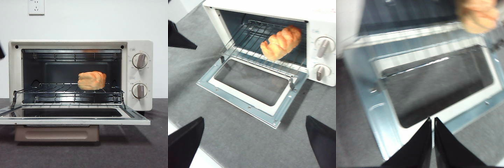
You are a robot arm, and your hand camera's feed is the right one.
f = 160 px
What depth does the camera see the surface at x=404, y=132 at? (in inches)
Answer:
8.6 in.
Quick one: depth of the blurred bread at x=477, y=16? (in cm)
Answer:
23.0 cm.
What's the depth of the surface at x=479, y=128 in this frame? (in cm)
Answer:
33.4 cm.
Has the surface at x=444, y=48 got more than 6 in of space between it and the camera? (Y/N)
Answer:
Y.
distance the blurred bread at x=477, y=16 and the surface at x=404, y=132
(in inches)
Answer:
7.8 in.
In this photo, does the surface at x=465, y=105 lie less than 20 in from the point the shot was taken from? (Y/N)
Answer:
Y.
